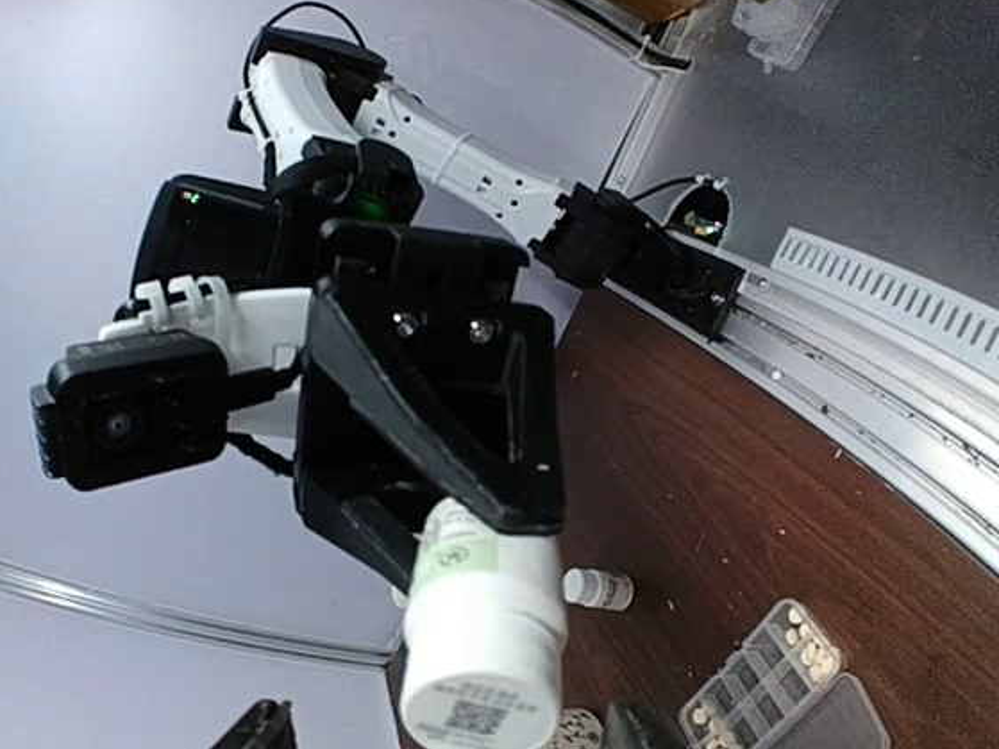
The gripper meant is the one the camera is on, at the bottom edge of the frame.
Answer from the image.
### How far forward is the white bottle at <485, 621>, measured from the fingertips along where the gripper points? Measure in mm. Digits only.
6

### For the gripper to line up with the white bottle at <485, 621>, what vertical move in the gripper frame is needed? Measure in mm. Digits only. Positive means up.
22

### How far left or right of the fingertips is the white bottle at <485, 621>? Measure in mm. Digits only. Use signs: + is right.
5

